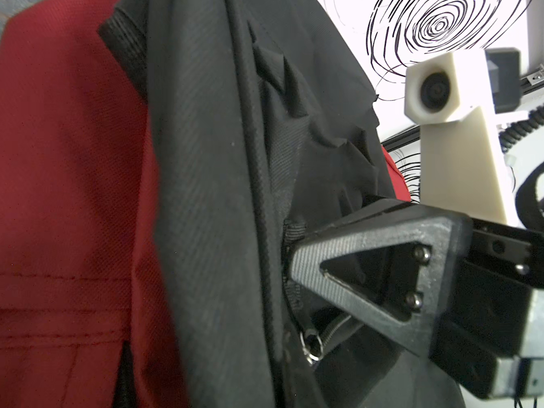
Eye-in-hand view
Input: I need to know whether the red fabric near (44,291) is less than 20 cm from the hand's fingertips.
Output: Yes
